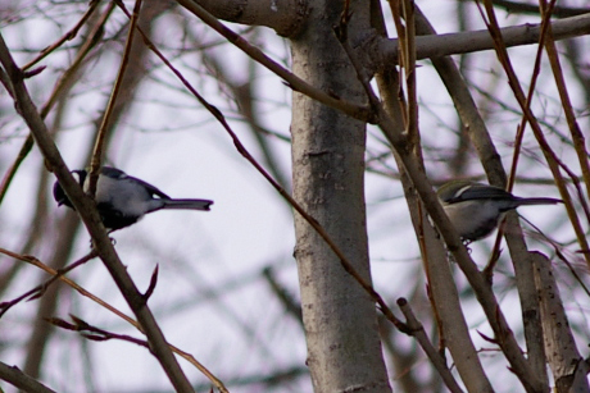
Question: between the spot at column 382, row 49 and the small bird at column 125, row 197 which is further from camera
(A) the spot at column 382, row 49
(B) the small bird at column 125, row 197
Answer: (B) the small bird at column 125, row 197

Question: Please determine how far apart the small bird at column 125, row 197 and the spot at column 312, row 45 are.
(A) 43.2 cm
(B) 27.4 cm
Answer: (A) 43.2 cm

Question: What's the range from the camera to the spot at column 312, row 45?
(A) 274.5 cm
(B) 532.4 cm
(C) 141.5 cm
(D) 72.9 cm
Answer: (D) 72.9 cm

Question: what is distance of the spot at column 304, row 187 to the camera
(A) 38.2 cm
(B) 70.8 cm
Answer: (B) 70.8 cm

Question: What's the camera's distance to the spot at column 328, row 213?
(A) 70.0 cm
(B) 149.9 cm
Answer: (A) 70.0 cm

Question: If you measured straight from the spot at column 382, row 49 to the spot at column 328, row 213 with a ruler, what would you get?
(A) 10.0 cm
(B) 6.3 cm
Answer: (A) 10.0 cm

